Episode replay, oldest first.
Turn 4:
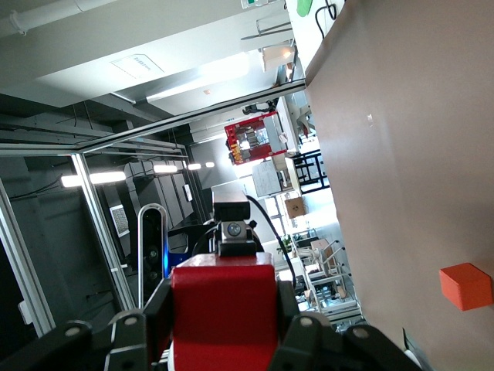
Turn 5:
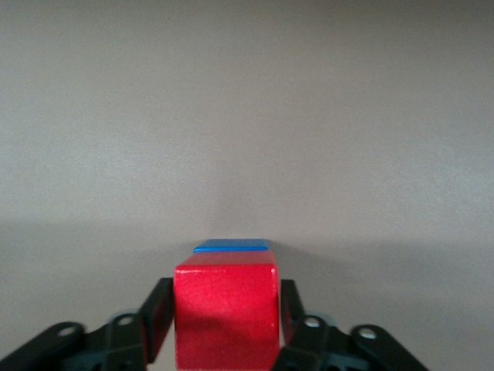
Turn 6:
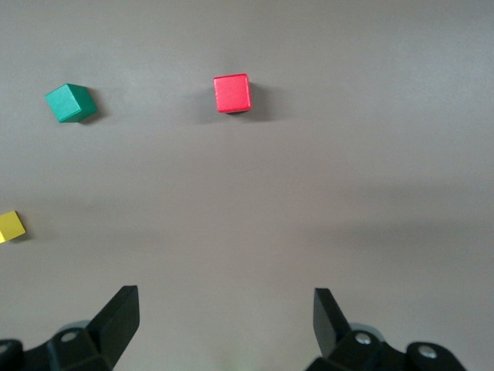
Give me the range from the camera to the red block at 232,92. 45.0 centimetres
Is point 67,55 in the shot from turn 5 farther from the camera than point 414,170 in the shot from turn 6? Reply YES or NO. NO
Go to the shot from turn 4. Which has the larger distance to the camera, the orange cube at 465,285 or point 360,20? point 360,20
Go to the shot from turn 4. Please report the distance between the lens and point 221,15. 252.5 centimetres
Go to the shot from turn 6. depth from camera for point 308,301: 60.1 centimetres
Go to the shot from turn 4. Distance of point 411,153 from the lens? 59.9 centimetres
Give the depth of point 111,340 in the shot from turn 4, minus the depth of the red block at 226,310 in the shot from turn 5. -3.1 centimetres
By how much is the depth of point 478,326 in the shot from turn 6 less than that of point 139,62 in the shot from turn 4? 236.0 centimetres
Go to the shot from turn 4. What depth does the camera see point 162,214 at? 32.0 centimetres
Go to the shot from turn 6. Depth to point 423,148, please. 52.2 centimetres
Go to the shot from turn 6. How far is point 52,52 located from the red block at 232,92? 35.5 centimetres
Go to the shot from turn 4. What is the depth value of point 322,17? 92.6 centimetres
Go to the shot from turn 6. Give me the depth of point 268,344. 63.0 centimetres
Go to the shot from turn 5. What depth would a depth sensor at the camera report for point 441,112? 23.7 centimetres
